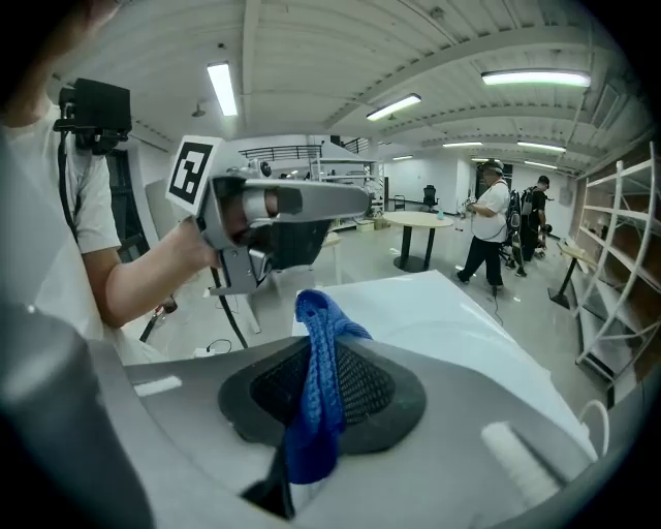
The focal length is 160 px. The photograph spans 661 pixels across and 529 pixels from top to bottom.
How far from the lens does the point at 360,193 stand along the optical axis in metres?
0.122

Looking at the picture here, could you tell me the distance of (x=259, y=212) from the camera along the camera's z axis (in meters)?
0.119

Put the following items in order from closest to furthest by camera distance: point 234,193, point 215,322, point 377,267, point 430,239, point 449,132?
point 234,193 → point 215,322 → point 430,239 → point 377,267 → point 449,132

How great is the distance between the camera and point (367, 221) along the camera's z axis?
4.150m

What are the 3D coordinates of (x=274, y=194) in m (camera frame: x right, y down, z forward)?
(-0.042, -0.050, 0.114)

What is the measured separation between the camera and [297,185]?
0.111 meters

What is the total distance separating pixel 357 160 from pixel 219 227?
176.63 inches

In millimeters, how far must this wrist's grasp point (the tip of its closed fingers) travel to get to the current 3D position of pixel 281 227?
109

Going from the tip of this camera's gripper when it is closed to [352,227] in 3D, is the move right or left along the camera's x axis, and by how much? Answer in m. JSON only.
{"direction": "right", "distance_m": 0.703}

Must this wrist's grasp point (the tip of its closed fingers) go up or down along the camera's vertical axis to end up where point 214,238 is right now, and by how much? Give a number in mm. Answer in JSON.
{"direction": "up", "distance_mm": 71}

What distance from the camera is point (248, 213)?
12.0cm

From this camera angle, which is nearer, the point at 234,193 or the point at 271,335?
the point at 234,193

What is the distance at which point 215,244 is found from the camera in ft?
0.397

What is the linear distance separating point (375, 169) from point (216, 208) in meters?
4.943

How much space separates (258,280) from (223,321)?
1.845m

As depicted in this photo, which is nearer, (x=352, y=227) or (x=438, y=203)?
(x=352, y=227)

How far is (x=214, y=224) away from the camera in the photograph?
0.111 metres

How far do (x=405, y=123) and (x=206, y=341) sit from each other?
5.660 metres

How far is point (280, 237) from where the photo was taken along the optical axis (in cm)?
16.4

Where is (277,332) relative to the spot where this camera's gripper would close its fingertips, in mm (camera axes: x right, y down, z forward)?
(-493, 669, 1297)

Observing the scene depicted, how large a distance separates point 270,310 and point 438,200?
6.947 m

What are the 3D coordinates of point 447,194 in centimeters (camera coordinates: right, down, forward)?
(469.1, -251.2, 499.1)

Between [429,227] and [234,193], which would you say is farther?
[429,227]

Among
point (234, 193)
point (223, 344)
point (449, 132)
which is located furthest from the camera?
point (449, 132)

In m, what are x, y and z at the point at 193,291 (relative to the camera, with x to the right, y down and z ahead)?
(-2.164, 0.536, 2.015)

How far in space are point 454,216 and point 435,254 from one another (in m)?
4.350

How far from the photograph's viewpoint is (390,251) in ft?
9.255
